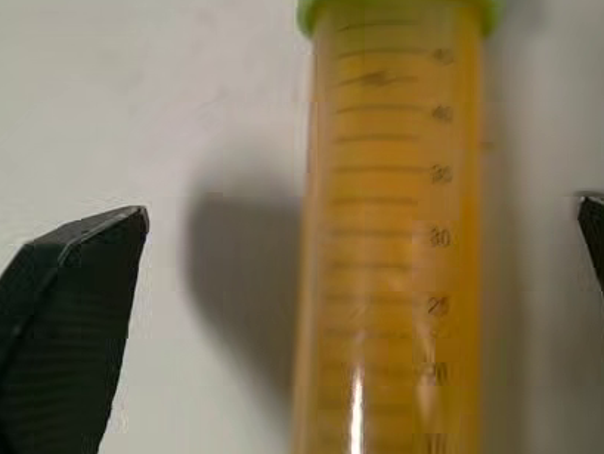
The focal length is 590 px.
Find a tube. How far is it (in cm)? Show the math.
Pixel: (396, 218)
Opposite edges: (304, 219), (481, 222)
Apparent size = sqrt((481 - 304)**2 + (222 - 219)**2) = 177 px
Real size ~ 2.9 cm
Distance = focal length * real size / apparent size = 590 * 2.9 / 177 = 9.7 cm
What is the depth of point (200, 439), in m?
0.11
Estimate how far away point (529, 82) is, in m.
0.11
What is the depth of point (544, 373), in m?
0.10
